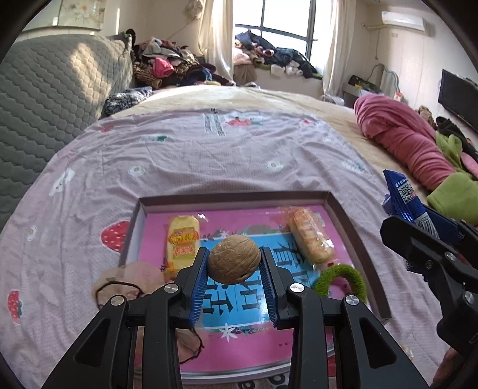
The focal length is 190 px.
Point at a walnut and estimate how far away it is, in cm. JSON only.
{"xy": [234, 259], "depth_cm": 10.1}
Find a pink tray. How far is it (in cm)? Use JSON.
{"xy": [343, 223], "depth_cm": 24.9}
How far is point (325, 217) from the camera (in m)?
0.275
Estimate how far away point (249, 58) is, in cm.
183.4
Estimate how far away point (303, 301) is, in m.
0.067
